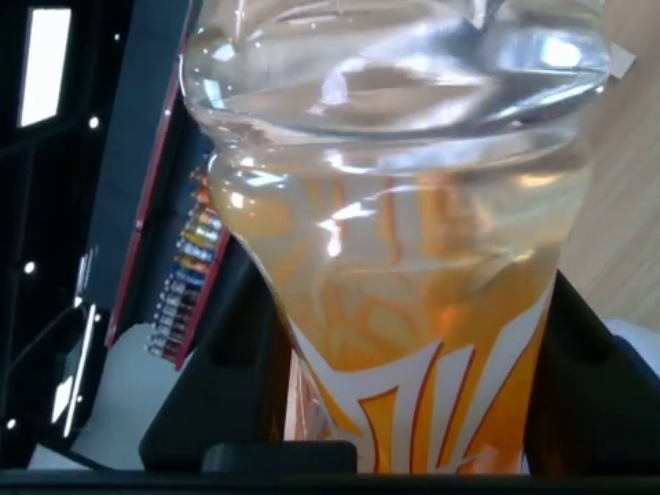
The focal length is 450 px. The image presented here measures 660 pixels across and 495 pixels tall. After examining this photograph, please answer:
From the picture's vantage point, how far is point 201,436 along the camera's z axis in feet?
0.23

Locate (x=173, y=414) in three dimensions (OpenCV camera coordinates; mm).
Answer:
(-25, 27, 73)

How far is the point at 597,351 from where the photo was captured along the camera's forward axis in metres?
0.08

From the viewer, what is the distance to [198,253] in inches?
76.41

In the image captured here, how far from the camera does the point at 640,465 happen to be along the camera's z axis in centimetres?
6.0

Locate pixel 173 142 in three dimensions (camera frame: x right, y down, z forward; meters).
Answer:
(-0.596, -0.403, 1.755)

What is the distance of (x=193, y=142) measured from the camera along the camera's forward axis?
177.3cm

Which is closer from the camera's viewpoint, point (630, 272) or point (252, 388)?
point (252, 388)

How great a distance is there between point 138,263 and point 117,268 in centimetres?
23.2

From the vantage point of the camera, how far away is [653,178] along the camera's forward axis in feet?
0.87

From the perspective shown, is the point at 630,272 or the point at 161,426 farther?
the point at 630,272

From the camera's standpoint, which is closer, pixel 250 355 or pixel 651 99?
pixel 250 355

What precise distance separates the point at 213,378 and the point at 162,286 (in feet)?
7.02

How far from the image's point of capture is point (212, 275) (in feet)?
6.47

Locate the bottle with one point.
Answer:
(404, 275)

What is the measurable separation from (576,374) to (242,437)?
56 mm

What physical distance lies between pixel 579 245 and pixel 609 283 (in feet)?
0.15

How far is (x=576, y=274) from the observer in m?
0.30
